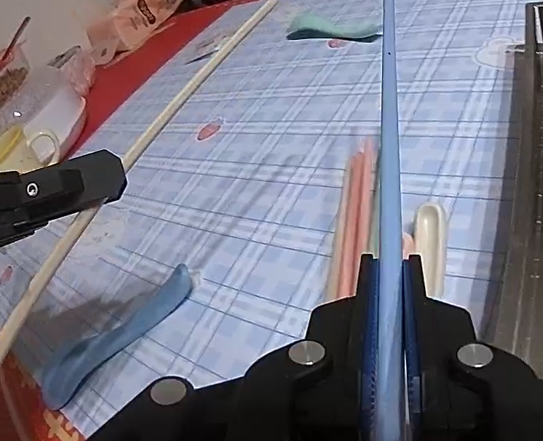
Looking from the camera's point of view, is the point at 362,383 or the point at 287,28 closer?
the point at 362,383

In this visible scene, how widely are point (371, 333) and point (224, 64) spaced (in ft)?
1.595

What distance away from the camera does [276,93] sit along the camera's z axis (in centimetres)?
40.7

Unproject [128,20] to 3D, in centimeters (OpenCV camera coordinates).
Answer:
(-30.1, -37.1, 79.2)

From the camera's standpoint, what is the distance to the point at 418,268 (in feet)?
0.363

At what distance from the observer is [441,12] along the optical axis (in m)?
0.384

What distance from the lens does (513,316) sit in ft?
0.431

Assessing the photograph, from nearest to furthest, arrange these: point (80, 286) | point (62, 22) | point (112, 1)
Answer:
point (80, 286) < point (62, 22) < point (112, 1)

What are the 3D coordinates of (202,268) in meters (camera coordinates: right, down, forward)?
(-0.045, 0.031, 0.287)

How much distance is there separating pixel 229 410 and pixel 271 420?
0.013 m

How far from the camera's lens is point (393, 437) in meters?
0.086

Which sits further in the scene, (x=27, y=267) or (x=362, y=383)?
(x=27, y=267)

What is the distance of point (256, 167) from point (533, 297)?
221mm

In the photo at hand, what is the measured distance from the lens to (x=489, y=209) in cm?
21.2

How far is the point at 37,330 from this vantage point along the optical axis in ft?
1.076

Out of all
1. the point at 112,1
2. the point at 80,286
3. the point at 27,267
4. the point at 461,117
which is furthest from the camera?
the point at 112,1

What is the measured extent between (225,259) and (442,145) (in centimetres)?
15.4

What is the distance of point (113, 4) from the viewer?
0.855m

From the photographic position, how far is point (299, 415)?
0.246 feet

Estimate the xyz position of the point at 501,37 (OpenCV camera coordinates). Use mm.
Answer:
(186, -150, 311)

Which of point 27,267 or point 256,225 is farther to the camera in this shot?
point 27,267

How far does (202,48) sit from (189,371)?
48.2cm

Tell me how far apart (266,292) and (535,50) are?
0.704 ft
